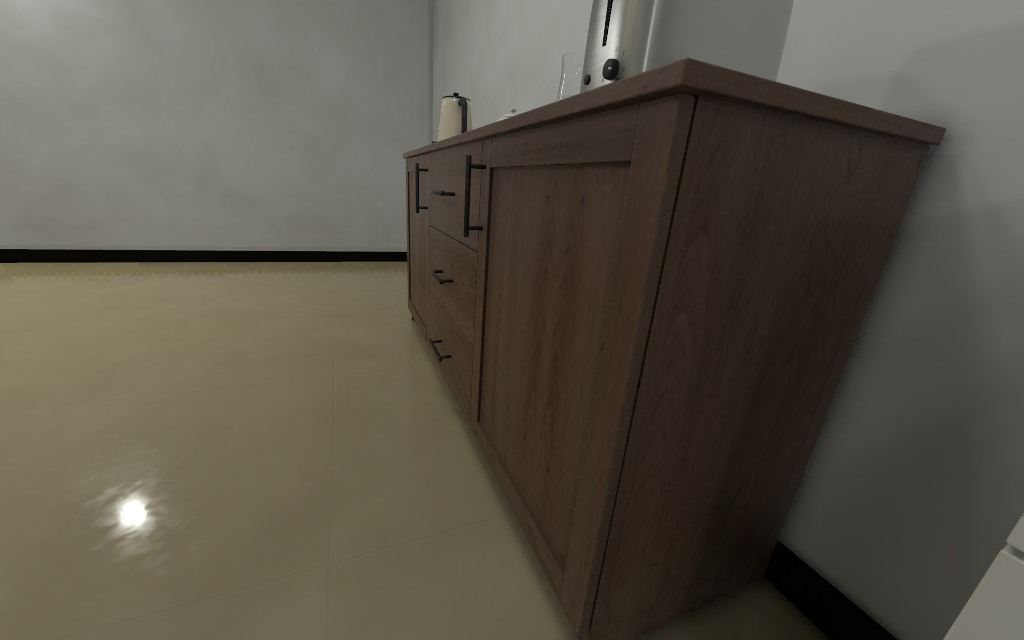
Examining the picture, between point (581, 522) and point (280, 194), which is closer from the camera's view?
point (581, 522)

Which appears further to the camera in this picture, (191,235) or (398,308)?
(191,235)

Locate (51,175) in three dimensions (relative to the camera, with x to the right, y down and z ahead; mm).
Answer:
(-2971, -932, 2484)

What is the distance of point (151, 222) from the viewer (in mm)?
2750

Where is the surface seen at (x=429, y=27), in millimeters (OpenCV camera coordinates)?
(-646, -2290, 3014)

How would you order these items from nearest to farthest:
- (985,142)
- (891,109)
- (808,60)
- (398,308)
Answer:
(985,142) < (891,109) < (808,60) < (398,308)

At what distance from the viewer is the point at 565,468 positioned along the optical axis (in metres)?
0.600

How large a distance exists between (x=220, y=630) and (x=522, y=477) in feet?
1.780

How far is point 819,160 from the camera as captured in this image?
443mm

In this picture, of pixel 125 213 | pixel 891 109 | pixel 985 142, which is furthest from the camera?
pixel 125 213

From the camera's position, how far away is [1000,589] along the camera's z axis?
0.624 feet

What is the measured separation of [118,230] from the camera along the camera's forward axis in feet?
8.844

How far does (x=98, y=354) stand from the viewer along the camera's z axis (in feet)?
4.755

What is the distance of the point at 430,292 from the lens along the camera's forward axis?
145.2 cm

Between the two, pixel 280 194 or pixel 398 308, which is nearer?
pixel 398 308

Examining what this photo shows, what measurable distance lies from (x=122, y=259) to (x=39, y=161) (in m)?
0.686

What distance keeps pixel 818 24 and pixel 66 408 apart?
2024 millimetres

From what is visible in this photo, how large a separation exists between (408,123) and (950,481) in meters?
3.536

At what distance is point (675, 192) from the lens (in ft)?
1.249

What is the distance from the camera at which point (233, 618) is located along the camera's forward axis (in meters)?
0.636

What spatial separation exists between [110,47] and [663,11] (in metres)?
3.577

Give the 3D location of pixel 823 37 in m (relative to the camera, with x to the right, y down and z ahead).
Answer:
(0.514, -0.466, 0.636)

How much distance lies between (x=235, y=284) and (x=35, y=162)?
1481 millimetres
